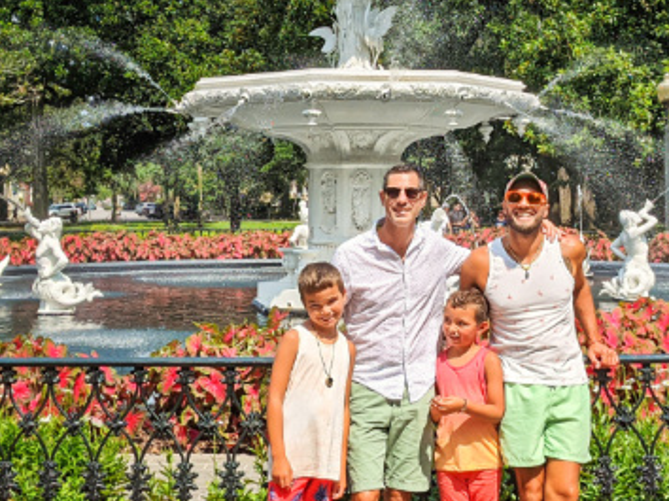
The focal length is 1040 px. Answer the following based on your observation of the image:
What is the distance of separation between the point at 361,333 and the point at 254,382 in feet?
3.52

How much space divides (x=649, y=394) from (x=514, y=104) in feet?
21.0

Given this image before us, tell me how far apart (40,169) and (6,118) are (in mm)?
1805

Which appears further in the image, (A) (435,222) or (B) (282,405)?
(A) (435,222)

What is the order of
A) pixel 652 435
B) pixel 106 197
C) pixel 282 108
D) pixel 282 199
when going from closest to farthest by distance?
pixel 652 435
pixel 282 108
pixel 282 199
pixel 106 197

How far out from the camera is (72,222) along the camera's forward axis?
158ft

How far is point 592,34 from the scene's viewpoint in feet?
77.4

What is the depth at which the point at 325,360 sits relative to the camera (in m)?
4.05

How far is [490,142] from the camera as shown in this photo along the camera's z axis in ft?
92.8

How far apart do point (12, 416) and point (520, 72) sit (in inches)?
774

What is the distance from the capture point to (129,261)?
1829cm

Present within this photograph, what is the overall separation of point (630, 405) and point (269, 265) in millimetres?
13237

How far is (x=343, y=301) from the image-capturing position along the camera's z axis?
159 inches

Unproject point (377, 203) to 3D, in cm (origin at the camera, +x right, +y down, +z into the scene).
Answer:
(47, -52, 1138)

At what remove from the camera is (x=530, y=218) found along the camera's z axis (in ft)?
13.1

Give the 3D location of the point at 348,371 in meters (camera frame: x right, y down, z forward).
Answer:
(0.06, 0.46, 4.08)

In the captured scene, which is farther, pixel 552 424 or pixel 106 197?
pixel 106 197

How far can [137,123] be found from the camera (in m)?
32.5

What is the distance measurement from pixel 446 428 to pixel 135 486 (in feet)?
4.74

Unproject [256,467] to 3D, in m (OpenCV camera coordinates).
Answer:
(-0.37, 1.04, 5.16)

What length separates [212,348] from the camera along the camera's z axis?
633 centimetres

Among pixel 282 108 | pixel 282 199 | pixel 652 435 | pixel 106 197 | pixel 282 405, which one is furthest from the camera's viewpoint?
pixel 106 197

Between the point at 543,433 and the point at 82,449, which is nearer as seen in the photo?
the point at 543,433
